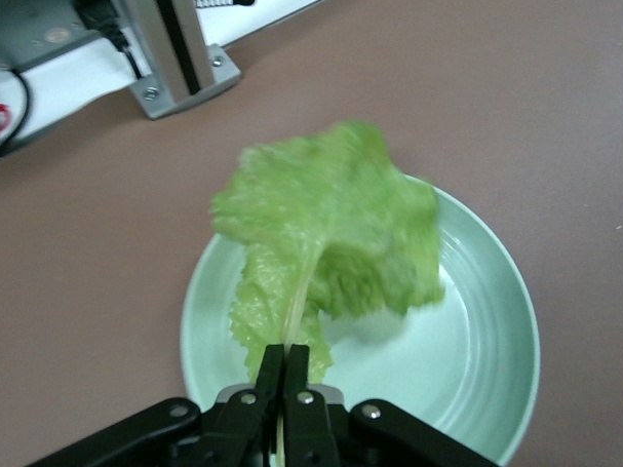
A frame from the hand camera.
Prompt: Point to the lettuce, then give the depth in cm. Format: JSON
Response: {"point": [334, 229], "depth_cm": 19.6}

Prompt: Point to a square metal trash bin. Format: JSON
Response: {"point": null}

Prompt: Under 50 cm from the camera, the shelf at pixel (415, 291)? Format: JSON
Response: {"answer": null}

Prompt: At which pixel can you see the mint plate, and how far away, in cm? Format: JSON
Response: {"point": [472, 342], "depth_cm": 23.1}

